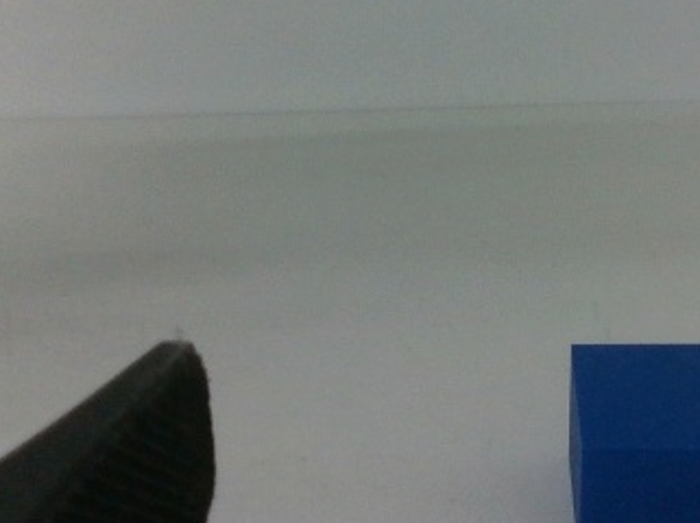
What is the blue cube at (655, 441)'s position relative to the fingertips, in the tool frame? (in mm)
53 millimetres right, 109 millimetres down and 149 millimetres forward
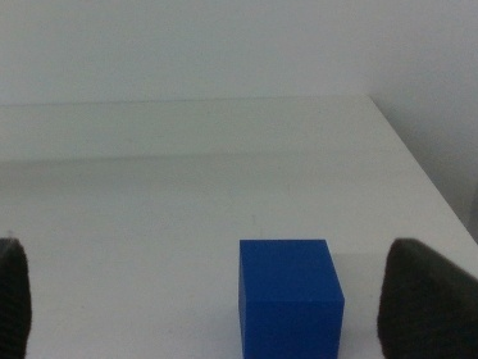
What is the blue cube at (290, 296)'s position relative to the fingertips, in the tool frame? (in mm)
53 millimetres right, 109 millimetres down and 149 millimetres forward
